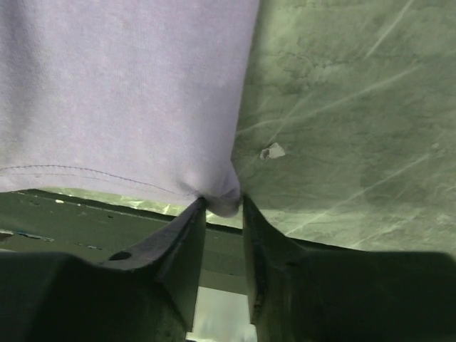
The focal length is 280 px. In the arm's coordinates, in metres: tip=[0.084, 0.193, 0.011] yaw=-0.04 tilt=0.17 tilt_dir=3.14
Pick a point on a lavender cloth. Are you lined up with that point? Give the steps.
Lavender cloth: at (121, 90)
Going straight down, the gripper lands at: (223, 204)
Error right in the image ≈ -0.035 m
Error up in the image ≈ 0.068 m
Image right, in the arm's axes = (cos(yaw), sin(yaw)) = (cos(-0.04), sin(-0.04)) = (0.999, -0.040)
Image up, in the arm's axes = (-sin(yaw), cos(yaw)) = (0.040, 0.999)
Move = error right · image right + error up · image up = -0.035 · (0.999, -0.040) + 0.068 · (0.040, 0.999) = (-0.032, 0.069) m
New position = tip + move = (0.084, 0.193) + (-0.032, 0.069) = (0.052, 0.262) m
Distance to move = √((-0.032)² + 0.069²) = 0.076 m
Lined up (within 0.02 m)? 0.076 ≥ 0.02, so no
